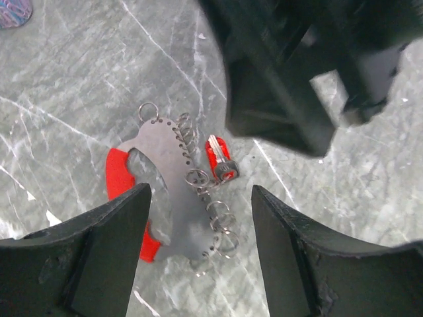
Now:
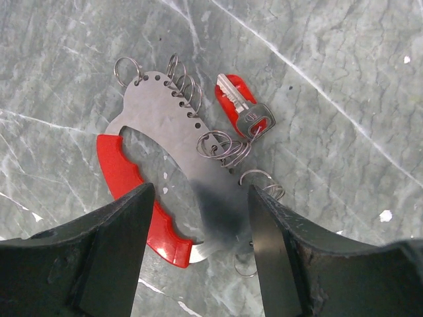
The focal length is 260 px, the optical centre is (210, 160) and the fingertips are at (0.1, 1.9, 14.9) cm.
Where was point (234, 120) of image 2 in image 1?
[213, 166]
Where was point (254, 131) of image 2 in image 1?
[224, 177]
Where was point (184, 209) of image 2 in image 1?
[160, 218]
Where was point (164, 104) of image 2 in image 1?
[168, 142]
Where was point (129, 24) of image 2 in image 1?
[158, 83]
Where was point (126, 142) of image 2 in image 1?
[130, 159]
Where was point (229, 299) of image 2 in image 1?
[176, 295]
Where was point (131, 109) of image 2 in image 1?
[143, 137]
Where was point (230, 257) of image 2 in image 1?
[185, 261]
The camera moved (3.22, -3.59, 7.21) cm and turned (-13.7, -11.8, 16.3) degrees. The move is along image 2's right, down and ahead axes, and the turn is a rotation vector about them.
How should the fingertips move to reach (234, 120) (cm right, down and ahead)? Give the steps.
Same point in image 1: (213, 166)
Lens distortion: small
Corrected for the turn = (213, 166) rotated by (13.7, 11.8, -16.3) degrees = (260, 94)
Parallax in x = 260 - 234 = 26 px
Pixels from centre = 260 - 210 = 50 px
Depth = (focal length * move right - pixels from centre * move ahead) / parallax = (260 * 3.22 - 50 * 7.21) / 26 = (837.2 - 360.5) / 26 = 476.7 / 26 = 18.3 cm
Right of the camera = (x - centre x) * depth / focal length = (234 - 210) * 18.3 / 260 = 1.7 cm
Down from the camera = (y - centre y) * depth / focal length = (120 - 160) * 18.3 / 260 = -2.8 cm
From the fingertips = (right, down, depth) - fingertips = (1.7, -2.8, 18.3) - (0.1, 1.9, 14.9) = (1.6, -4.7, 3.4) cm
Between the fingers? no
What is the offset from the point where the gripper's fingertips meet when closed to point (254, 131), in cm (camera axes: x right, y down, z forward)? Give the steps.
Same point in image 1: (224, 177)
Lens distortion: small
Corrected for the turn = (224, 177) rotated by (13.7, 11.8, -16.3) degrees = (275, 102)
Parallax in y = 102 - 131 = -29 px
Pixels from centre = 102 - 160 = -58 px
Depth = (focal length * move down - pixels from centre * move ahead) / parallax = (260 * (-3.59) - (-58) * 7.21) / (-29) = (-933.4 - (-418.18)) / (-29) = -515.22 / (-29) = 17.8 cm
Right of the camera = (x - centre x) * depth / focal length = (254 - 210) * 17.8 / 260 = 3.0 cm
Down from the camera = (y - centre y) * depth / focal length = (131 - 160) * 17.8 / 260 = -2.0 cm
From the fingertips = (right, down, depth) - fingertips = (3.0, -2.0, 17.8) - (0.1, 1.9, 14.9) = (2.9, -3.9, 2.9) cm
Between the fingers? no
